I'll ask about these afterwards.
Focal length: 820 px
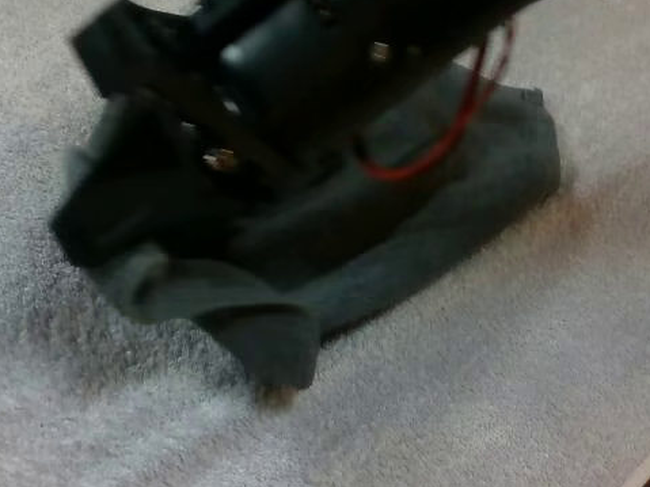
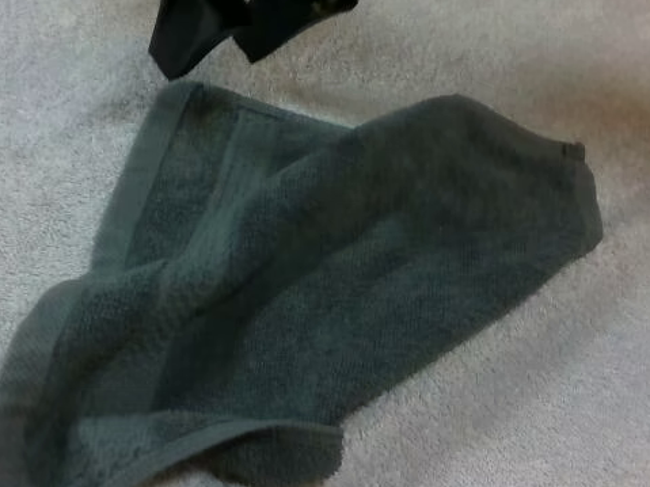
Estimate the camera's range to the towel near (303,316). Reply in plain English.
38.2 cm.
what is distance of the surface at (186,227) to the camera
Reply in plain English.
Its depth is about 39.8 cm.
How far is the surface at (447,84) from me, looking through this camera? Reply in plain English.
49.7 cm from the camera.
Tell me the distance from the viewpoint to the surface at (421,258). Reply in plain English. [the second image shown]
Looks like 41.5 cm.
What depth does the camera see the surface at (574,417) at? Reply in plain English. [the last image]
That's 37.9 cm.
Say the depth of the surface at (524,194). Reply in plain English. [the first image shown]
Around 46.6 cm.
